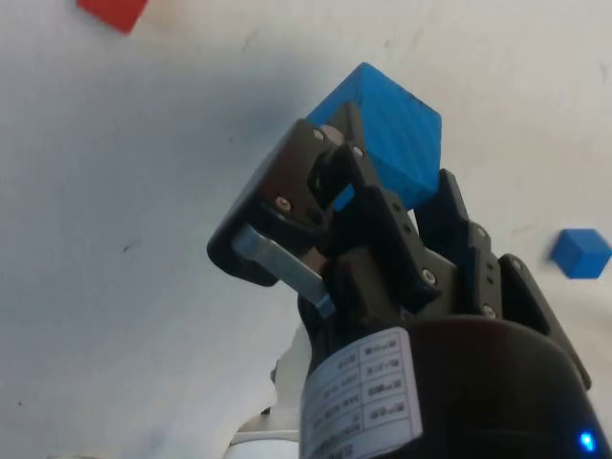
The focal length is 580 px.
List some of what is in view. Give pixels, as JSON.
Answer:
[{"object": "large blue block", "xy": [387, 129]}]

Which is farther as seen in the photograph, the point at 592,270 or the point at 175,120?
the point at 592,270

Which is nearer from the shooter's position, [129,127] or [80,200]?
[129,127]

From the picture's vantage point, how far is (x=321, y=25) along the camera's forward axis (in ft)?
1.106

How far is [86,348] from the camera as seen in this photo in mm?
486

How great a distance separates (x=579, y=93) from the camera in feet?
1.272

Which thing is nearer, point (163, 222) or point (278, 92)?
point (278, 92)

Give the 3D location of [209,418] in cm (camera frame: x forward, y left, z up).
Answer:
(56.9, 9.5, -17.4)

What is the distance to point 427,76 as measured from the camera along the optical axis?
14.41 inches

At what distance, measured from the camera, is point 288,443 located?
0.576 metres

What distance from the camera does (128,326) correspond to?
0.475 m

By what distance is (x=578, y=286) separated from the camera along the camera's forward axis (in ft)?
1.671

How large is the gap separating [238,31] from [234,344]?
0.892 feet

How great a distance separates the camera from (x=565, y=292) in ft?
1.682

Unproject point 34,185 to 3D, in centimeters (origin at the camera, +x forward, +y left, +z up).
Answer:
(38.2, 17.8, 3.5)

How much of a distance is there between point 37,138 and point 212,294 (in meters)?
0.172

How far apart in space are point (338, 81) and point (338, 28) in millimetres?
32

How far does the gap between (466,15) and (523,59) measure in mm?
51
